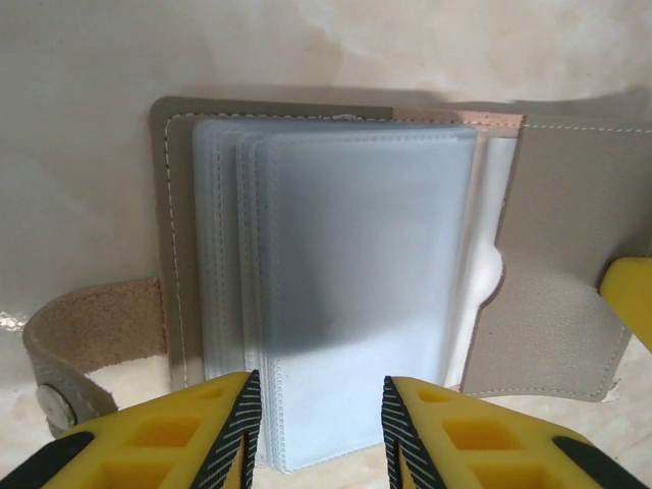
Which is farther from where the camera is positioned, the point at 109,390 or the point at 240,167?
the point at 109,390

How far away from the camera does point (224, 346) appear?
0.338 feet

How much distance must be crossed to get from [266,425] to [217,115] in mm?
81

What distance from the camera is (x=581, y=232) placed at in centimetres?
13.2

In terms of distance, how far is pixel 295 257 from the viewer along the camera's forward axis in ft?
0.297

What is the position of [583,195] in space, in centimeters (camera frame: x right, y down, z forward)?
(8.5, -1.7, 12.7)

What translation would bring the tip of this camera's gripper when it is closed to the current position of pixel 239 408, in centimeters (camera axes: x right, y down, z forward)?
(-1.6, -0.4, -1.9)

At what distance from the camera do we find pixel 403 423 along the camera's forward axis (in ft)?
0.245

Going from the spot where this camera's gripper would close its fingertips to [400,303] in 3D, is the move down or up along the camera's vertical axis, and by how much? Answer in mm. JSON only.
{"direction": "up", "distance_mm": 19}

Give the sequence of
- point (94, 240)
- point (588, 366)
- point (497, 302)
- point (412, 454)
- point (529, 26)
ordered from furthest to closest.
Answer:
point (588, 366), point (497, 302), point (529, 26), point (94, 240), point (412, 454)

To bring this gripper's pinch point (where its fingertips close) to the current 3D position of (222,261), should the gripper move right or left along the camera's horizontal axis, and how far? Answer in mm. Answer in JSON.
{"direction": "left", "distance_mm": 23}

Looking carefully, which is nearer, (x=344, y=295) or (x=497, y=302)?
(x=344, y=295)

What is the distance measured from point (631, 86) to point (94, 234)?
0.556 feet

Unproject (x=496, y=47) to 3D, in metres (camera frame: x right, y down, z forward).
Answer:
(0.049, -0.056, 0.110)

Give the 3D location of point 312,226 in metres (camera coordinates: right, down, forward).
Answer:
(-0.002, -0.005, 0.090)

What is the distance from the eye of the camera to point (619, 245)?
137 mm

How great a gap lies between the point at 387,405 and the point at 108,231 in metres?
0.074

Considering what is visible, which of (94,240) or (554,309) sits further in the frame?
(554,309)

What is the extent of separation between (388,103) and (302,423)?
89mm

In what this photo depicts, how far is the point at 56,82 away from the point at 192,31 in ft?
0.094

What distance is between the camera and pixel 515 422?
6.8 cm

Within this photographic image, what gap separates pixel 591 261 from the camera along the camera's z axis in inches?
5.40

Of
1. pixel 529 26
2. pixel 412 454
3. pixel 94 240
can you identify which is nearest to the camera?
pixel 412 454

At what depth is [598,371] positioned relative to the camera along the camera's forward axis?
0.519 feet

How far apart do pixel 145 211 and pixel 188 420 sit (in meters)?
0.047

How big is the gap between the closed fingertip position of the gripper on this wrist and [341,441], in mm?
32

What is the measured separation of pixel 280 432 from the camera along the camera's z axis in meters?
0.107
